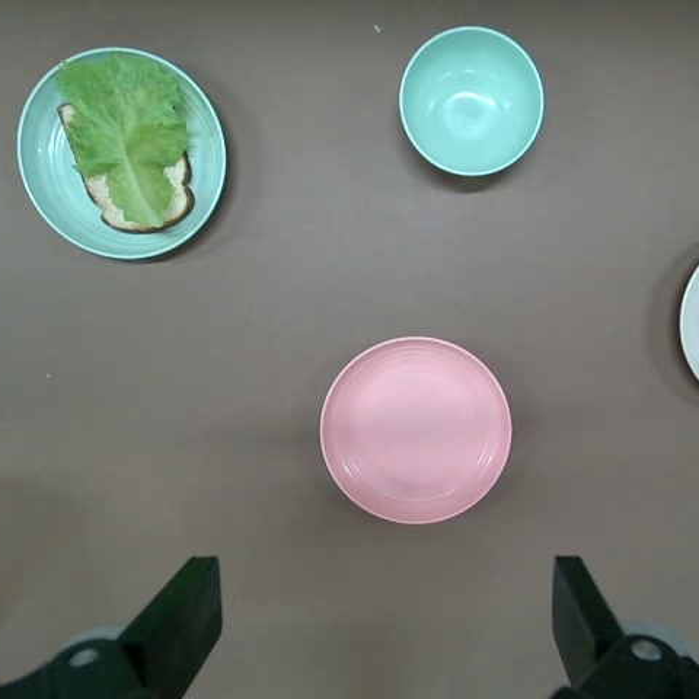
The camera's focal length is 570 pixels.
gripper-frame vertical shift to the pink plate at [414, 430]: 2 inches down
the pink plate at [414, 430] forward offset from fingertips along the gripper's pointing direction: 17 inches
